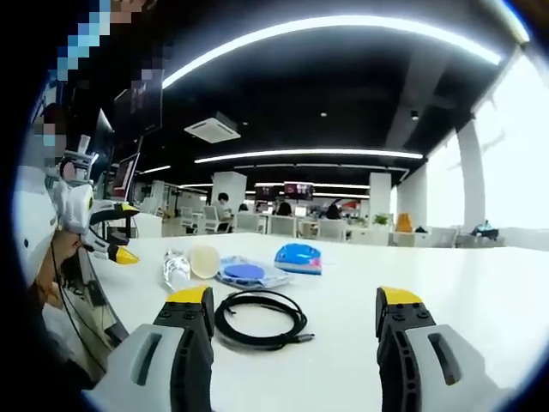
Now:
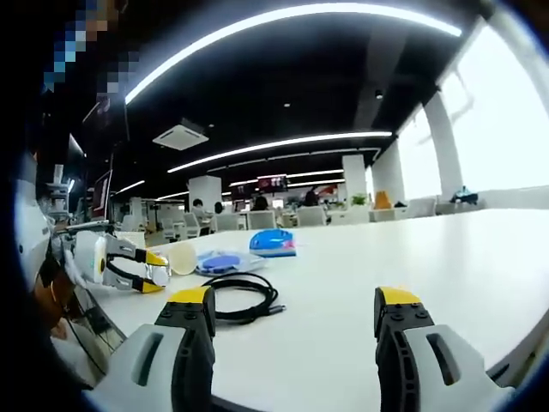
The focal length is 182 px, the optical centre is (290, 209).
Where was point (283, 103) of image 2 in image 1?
[319, 112]
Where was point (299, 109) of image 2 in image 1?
[334, 120]
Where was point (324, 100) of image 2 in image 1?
[360, 114]
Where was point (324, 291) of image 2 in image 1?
[352, 321]
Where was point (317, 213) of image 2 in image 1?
[339, 227]
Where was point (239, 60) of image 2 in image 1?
[280, 62]
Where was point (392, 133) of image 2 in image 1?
[422, 156]
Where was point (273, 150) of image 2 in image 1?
[302, 157]
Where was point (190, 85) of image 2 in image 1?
[228, 80]
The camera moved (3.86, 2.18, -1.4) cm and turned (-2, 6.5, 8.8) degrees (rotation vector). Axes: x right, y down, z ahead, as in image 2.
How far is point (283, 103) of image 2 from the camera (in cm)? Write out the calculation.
In image 1: (319, 112)
Lens distortion: too large to triangulate
Estimated depth ~ 289.1 cm
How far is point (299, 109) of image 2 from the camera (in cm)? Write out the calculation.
In image 1: (334, 120)
Lens distortion: too large to triangulate
Estimated depth ~ 311.1 cm
